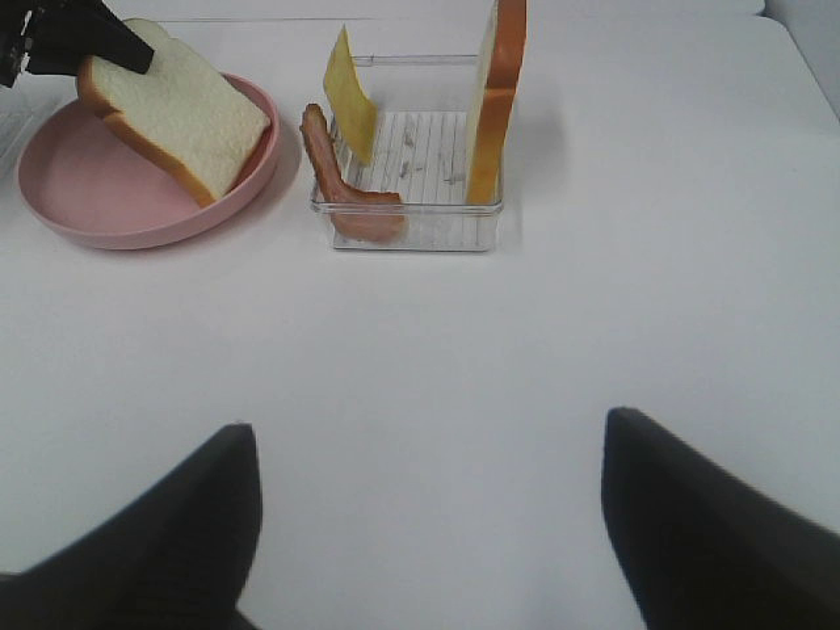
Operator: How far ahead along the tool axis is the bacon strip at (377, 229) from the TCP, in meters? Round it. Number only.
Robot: 0.35
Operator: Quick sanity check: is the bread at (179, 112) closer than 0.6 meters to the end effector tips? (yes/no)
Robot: yes
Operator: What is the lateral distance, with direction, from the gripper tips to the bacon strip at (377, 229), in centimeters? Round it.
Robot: left 3
